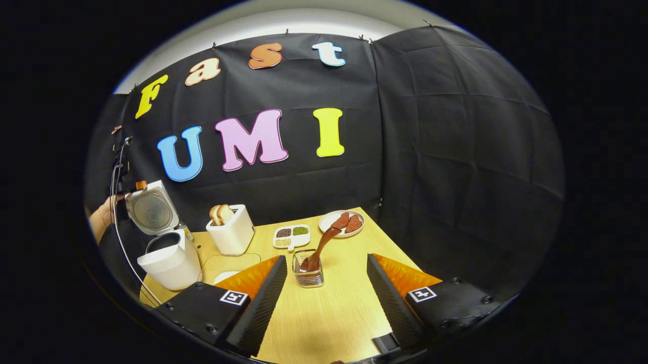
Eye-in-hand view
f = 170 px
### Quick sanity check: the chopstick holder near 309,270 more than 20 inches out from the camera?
No.

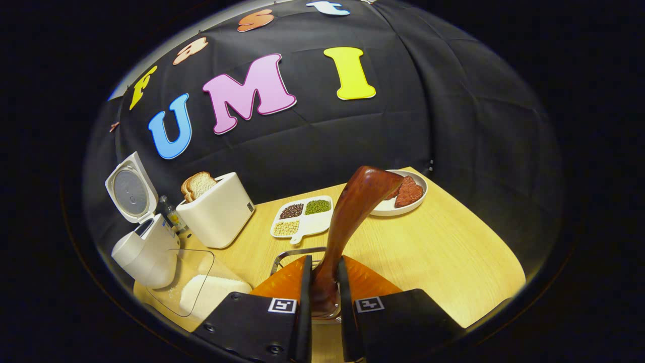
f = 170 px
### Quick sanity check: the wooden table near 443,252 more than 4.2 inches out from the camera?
Yes.

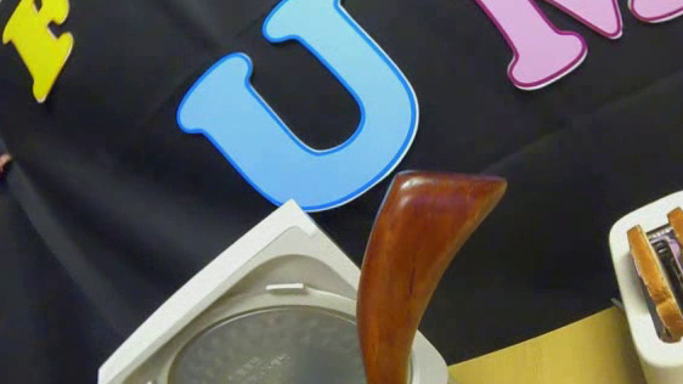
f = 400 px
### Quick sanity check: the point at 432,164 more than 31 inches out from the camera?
No.

